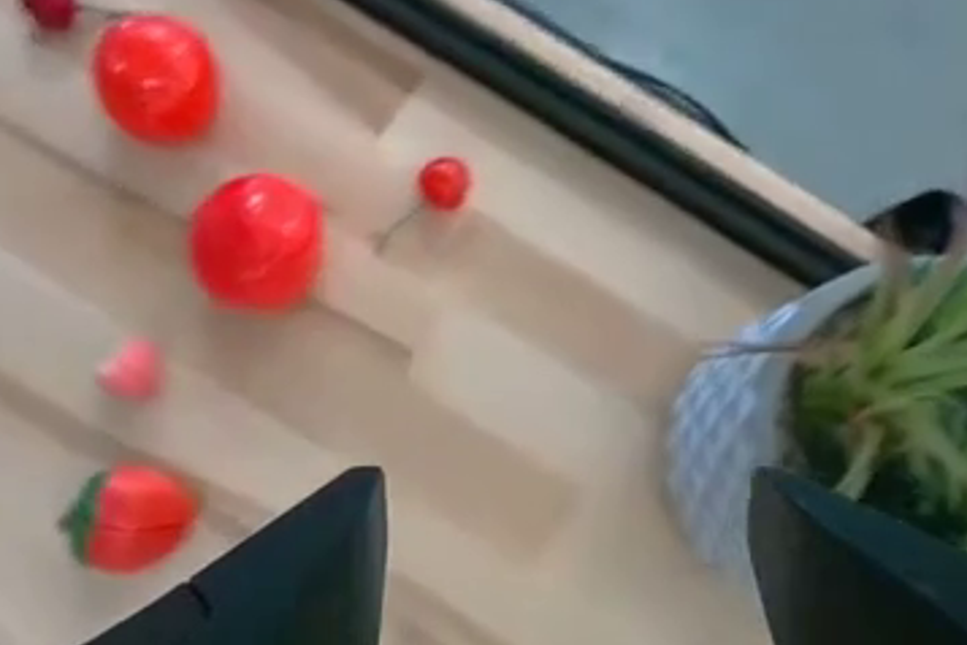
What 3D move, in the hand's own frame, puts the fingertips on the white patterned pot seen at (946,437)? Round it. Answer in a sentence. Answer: It's 5 in to the right, 2 in down and 5 in forward in the gripper's frame.
